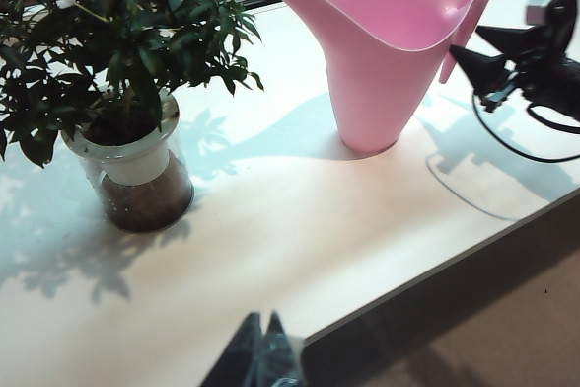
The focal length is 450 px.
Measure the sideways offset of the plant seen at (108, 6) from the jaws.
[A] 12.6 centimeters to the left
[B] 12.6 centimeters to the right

[A]

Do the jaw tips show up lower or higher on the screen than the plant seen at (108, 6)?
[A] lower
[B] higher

[A]

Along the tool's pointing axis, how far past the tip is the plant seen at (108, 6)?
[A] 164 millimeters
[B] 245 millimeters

[B]

